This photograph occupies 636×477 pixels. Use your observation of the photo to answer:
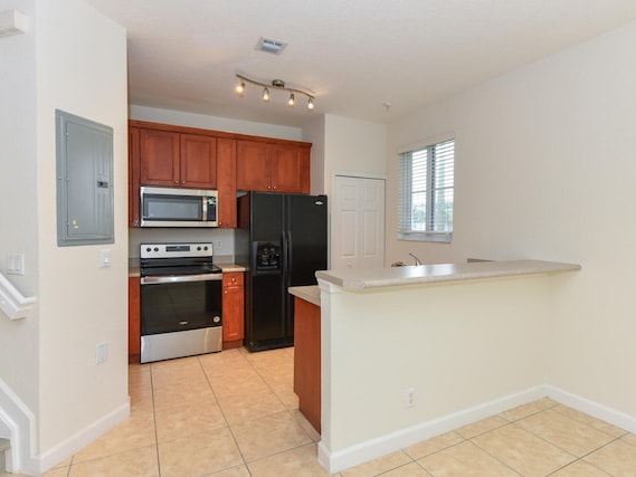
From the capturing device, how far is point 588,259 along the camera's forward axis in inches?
100

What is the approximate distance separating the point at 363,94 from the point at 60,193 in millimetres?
2786

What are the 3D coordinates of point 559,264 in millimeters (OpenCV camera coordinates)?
(1808, 192, 2643)

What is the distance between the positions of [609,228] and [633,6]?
54.1 inches

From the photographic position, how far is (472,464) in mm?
2014

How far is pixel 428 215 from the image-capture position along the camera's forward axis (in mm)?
4069

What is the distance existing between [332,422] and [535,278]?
1.88m

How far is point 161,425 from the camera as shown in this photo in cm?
246

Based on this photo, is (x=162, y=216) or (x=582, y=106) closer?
(x=582, y=106)

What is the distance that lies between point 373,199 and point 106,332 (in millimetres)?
3329

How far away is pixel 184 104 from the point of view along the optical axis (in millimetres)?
4082

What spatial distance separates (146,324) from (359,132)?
3.26 meters

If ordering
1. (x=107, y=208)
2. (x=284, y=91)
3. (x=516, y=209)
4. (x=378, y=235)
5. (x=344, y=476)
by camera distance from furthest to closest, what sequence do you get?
(x=378, y=235) > (x=284, y=91) > (x=516, y=209) > (x=107, y=208) > (x=344, y=476)

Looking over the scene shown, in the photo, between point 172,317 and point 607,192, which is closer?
point 607,192

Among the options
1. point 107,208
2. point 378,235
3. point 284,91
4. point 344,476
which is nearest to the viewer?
point 344,476

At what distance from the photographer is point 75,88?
2.16 m

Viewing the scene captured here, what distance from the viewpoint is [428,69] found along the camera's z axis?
121 inches

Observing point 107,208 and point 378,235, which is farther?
point 378,235

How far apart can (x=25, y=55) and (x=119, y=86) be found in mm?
582

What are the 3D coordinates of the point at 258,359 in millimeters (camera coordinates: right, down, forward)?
(-602, 1236, 3714)

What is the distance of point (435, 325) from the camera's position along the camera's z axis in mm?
2267

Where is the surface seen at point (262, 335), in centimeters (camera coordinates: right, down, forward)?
(-61, 106, 395)

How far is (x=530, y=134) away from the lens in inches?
114
